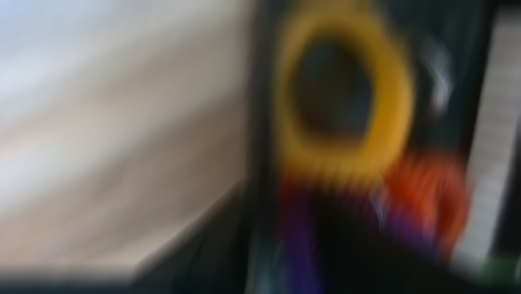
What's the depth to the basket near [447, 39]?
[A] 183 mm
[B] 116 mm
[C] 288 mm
B
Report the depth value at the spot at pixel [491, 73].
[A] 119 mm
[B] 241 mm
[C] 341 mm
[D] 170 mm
A
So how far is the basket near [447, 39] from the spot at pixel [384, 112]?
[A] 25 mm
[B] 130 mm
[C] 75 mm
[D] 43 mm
D
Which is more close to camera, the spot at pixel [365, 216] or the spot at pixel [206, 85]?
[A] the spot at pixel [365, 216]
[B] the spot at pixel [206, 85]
A
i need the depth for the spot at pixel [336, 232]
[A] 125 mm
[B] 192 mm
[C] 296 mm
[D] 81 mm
D
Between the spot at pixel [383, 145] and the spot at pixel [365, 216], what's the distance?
20 mm.
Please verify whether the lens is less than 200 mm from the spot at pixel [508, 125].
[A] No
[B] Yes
B
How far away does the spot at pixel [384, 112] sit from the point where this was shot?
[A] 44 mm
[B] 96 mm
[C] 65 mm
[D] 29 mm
B
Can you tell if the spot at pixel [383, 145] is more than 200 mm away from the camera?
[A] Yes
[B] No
B
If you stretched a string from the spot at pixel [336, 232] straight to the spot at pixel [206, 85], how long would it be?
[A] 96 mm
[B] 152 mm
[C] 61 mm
C
